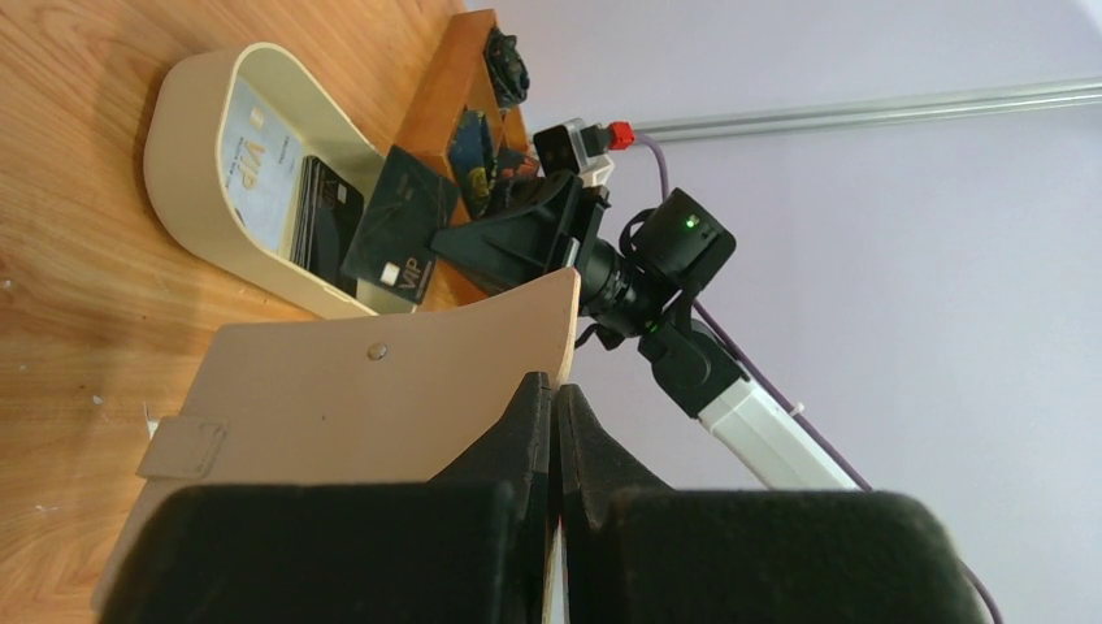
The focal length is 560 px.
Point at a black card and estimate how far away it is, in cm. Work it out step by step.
Location: (403, 228)
Opposite edges: (380, 286), (429, 168)
Apparent size = √((429 - 380)² + (286 - 168)²) = 128 px
Physical size ≈ 8.1 cm
Depth = focal length × physical size / apparent size = 560 × 8.1 / 128 = 35.4 cm
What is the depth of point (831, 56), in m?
0.777
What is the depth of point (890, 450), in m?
0.814
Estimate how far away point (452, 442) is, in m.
0.158
